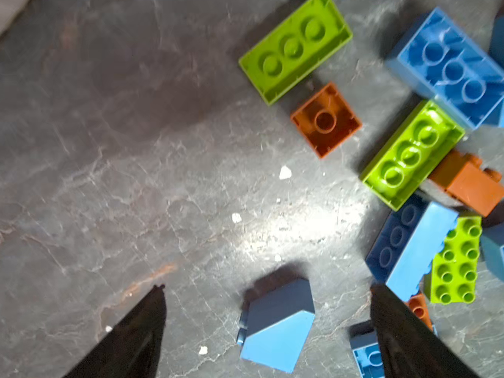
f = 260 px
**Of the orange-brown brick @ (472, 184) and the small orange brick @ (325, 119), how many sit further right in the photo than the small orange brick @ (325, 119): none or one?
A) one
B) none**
A

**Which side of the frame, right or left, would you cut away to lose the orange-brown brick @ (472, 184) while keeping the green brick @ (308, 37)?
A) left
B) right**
B

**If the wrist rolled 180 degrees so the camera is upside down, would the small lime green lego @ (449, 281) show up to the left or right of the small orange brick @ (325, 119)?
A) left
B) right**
A

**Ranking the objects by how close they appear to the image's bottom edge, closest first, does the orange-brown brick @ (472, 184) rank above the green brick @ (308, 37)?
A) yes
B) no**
A

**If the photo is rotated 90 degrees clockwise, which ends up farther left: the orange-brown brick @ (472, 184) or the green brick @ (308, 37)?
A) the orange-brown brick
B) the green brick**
A

